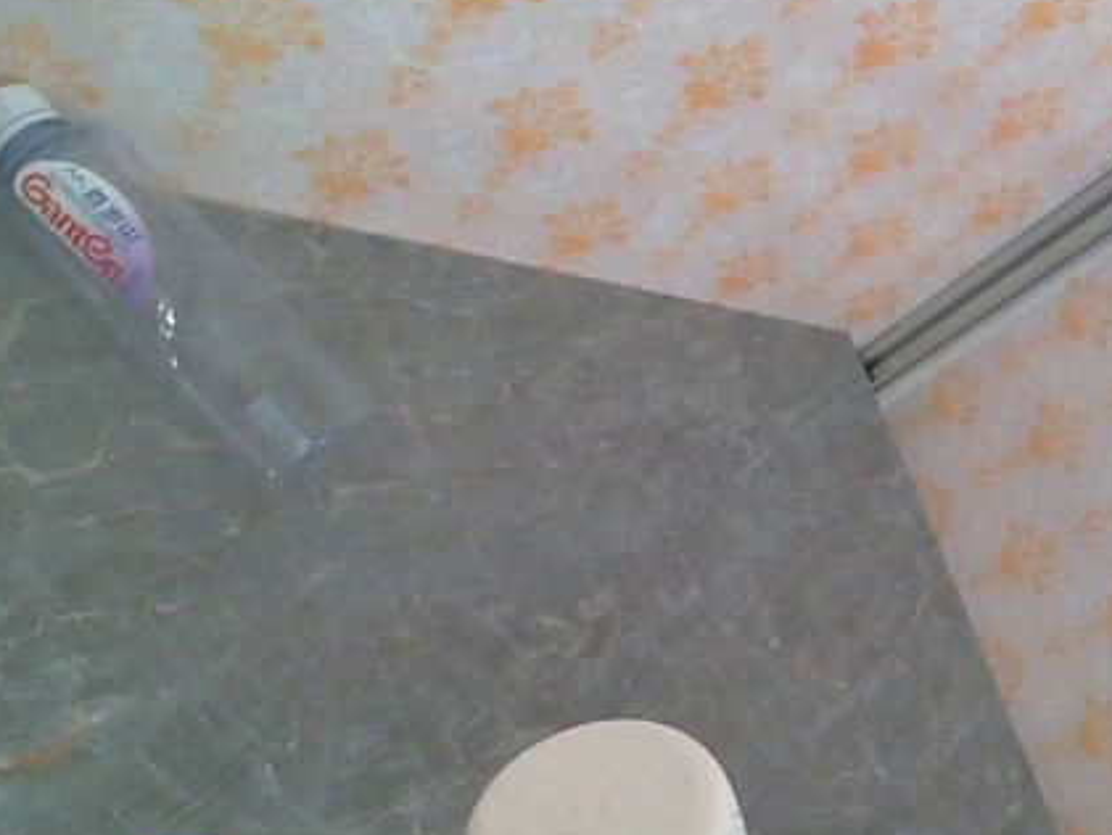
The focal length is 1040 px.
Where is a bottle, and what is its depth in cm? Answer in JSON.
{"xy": [191, 310], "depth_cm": 39.6}
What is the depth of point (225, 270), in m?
0.408
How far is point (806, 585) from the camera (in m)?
0.650
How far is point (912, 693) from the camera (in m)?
0.674
